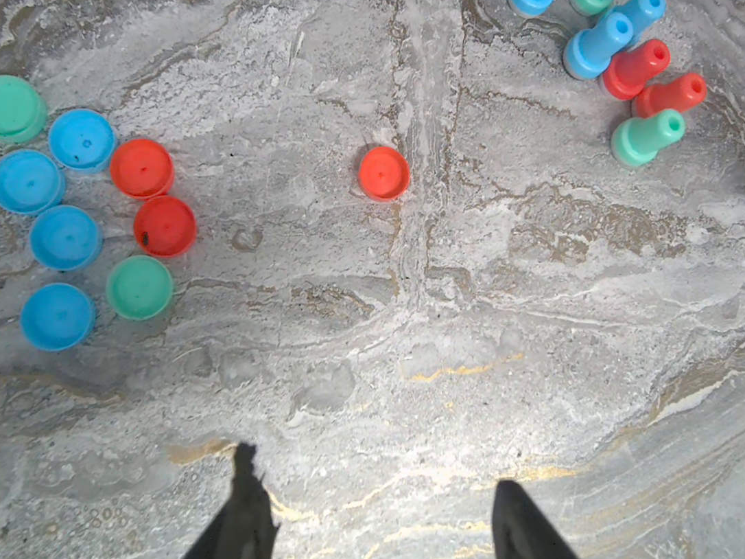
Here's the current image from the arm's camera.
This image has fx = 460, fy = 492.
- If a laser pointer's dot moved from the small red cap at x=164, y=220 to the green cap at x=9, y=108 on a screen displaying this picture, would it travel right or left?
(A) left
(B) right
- (A)
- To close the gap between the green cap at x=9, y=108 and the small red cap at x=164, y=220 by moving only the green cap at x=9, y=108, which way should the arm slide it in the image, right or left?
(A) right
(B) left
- (A)
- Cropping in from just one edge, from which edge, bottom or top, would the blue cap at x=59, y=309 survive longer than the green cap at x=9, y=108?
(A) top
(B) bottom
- (A)
